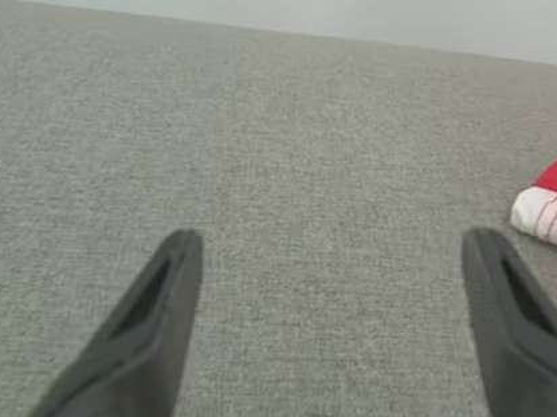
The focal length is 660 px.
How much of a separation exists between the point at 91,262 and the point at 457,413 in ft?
0.401

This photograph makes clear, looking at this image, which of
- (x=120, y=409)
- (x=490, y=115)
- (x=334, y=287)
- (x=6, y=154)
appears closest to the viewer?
(x=120, y=409)

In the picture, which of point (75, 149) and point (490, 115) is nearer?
point (75, 149)

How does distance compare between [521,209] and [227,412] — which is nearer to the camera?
[227,412]

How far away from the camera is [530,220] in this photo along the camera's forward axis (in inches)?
9.48

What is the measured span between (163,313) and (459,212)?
18.5cm

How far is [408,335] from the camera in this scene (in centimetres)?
20.3

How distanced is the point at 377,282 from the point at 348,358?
3.4cm

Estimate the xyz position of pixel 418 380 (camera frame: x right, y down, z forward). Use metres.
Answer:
(0.041, 0.050, 0.191)

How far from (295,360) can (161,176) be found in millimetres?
97

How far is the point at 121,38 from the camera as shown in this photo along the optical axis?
36.6 centimetres

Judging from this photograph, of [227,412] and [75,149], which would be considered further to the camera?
[75,149]

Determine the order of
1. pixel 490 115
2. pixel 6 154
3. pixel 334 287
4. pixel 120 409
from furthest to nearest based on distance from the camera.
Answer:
pixel 490 115 → pixel 6 154 → pixel 334 287 → pixel 120 409

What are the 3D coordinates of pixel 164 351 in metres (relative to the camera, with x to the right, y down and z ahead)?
(-0.015, 0.019, 0.086)

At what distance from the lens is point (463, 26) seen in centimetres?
58.6

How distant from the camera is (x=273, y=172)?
10.30 inches

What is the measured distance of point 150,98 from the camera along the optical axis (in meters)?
0.305

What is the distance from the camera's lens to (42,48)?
0.342m

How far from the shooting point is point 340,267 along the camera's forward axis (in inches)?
8.77

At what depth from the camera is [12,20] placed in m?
0.376

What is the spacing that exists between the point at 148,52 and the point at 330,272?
0.189 m

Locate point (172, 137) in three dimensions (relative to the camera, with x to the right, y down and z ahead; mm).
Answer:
(-45, -30, 277)

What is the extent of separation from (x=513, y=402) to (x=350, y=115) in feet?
0.768
